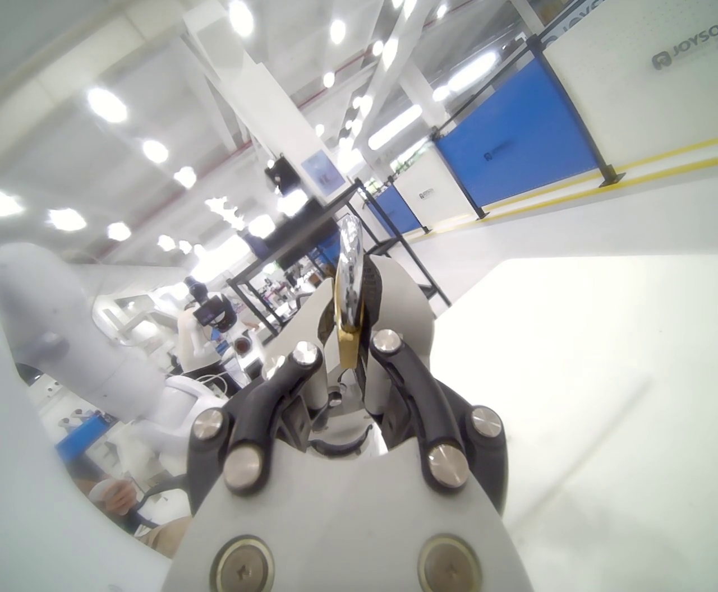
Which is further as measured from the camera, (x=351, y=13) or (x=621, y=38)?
(x=351, y=13)

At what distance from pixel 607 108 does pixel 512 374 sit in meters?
2.296

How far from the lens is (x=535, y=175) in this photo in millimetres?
2447

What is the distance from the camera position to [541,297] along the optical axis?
0.509 metres

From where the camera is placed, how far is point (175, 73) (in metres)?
3.127

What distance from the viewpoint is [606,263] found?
45.8 cm

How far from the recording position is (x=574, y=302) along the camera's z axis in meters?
0.444

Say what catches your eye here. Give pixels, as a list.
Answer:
- silver shackle (350, 263)

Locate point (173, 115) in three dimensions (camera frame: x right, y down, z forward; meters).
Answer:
(-2.552, -2.366, 3.584)

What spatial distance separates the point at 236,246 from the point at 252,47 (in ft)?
11.011

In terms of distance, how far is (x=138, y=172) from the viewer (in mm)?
3997

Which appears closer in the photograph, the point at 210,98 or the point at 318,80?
the point at 210,98

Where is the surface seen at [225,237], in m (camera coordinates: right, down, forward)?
(-2.759, -1.021, 5.650)

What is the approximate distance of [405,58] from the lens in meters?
4.579

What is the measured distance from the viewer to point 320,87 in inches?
191.24

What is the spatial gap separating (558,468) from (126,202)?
590.1cm

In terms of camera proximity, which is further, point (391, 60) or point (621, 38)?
point (391, 60)

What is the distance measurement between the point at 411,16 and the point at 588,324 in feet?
18.222
